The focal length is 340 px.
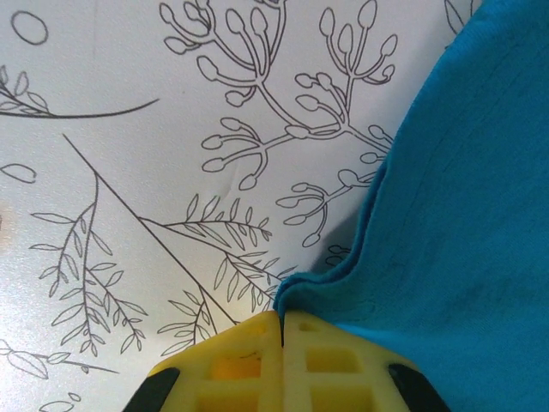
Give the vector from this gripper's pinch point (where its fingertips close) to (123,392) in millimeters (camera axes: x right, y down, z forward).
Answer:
(-48, 21, 5)

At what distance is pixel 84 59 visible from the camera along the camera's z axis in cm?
6.9

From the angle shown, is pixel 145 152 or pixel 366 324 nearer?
pixel 145 152

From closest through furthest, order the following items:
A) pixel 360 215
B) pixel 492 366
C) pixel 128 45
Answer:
1. pixel 128 45
2. pixel 360 215
3. pixel 492 366

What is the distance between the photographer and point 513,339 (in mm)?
115

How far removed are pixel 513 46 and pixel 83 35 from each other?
9.6 cm

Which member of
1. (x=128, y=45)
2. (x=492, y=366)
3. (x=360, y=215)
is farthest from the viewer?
(x=492, y=366)

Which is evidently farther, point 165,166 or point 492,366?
point 492,366

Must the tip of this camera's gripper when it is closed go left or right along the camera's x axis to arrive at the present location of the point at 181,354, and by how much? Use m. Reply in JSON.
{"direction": "left", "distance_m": 0.022}

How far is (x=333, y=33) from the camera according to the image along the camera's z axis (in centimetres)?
7.5

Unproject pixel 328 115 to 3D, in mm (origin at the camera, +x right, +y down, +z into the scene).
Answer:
(12, -22, 81)

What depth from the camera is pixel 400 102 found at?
3.24 inches

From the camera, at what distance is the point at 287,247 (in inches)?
3.58

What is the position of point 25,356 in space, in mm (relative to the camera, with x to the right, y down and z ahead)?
(-68, 41, 90)

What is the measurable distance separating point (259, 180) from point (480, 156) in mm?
60

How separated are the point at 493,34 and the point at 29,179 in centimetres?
11.2

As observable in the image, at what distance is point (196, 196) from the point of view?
8.2 cm

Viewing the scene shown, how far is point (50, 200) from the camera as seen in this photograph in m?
0.077

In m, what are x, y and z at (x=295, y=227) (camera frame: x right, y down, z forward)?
(0.005, 0.005, 0.089)

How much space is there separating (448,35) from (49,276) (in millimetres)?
114

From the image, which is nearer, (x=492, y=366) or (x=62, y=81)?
(x=62, y=81)

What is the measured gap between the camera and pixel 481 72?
3.18 inches

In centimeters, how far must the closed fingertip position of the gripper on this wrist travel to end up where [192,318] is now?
2.6

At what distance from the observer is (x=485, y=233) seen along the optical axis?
9.6cm

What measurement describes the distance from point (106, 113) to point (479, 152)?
0.306 feet

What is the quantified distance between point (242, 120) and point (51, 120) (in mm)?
41

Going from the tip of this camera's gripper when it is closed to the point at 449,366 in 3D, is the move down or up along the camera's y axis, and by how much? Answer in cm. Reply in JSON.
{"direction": "down", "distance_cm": 2.3}
